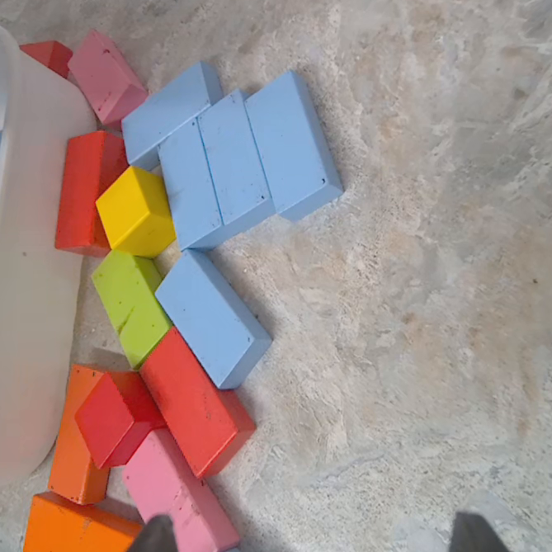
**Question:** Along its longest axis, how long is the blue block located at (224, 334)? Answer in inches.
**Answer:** Roughly 2.5 inches.

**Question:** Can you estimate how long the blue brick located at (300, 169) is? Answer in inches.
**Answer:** Best guess, 2.5 inches.

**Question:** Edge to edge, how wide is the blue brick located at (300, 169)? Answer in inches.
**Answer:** Roughly 1.3 inches.

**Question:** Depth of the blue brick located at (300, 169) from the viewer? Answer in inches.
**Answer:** Around 10.0 inches.

